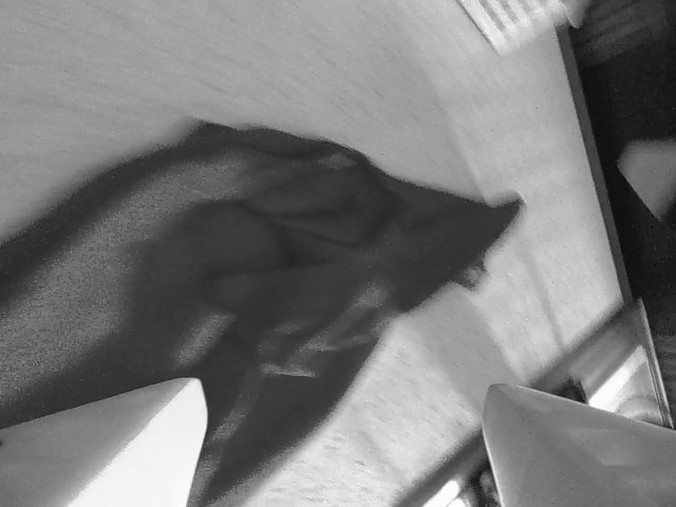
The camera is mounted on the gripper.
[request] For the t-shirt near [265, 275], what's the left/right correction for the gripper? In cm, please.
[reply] Left by 5.0 cm
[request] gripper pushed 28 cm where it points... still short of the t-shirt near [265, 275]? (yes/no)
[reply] No
